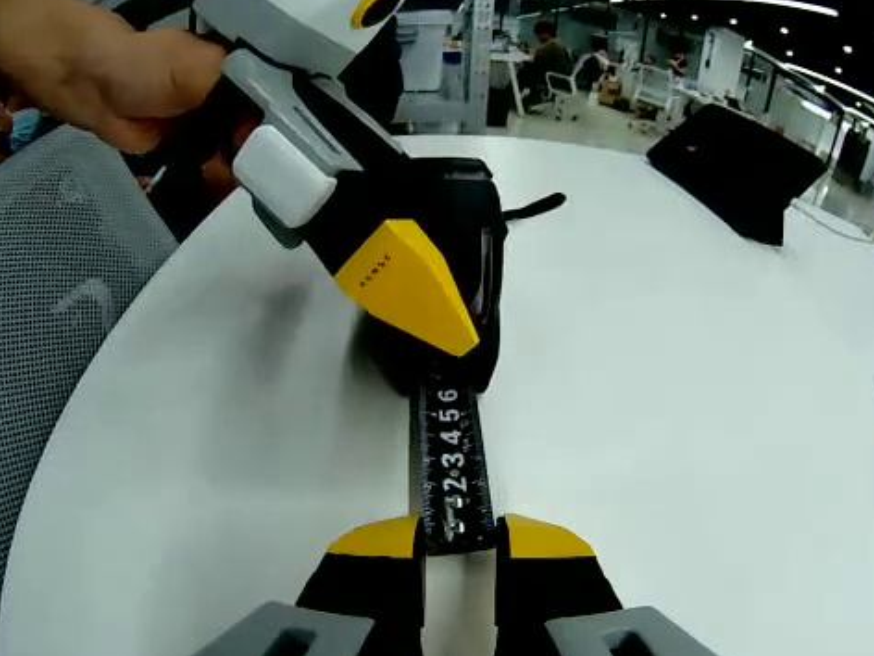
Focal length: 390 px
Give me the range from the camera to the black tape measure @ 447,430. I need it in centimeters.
13.7cm
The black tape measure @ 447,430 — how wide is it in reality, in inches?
0.9in
